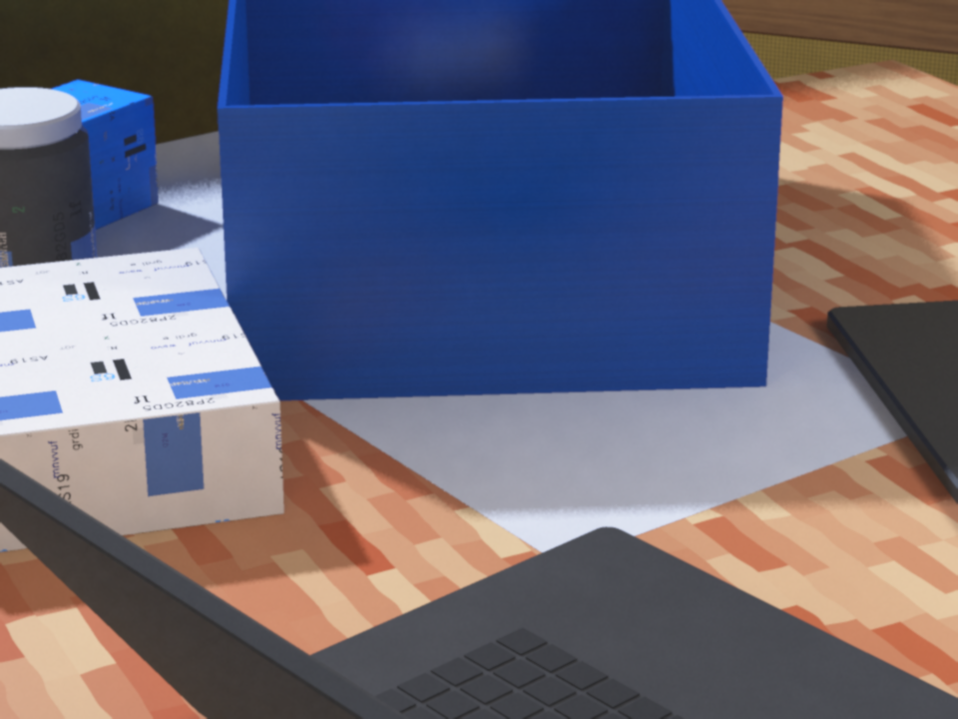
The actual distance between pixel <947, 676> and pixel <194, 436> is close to 14.8 in.
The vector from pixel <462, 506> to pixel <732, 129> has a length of 10.0 in.
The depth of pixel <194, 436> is 43.8 in.
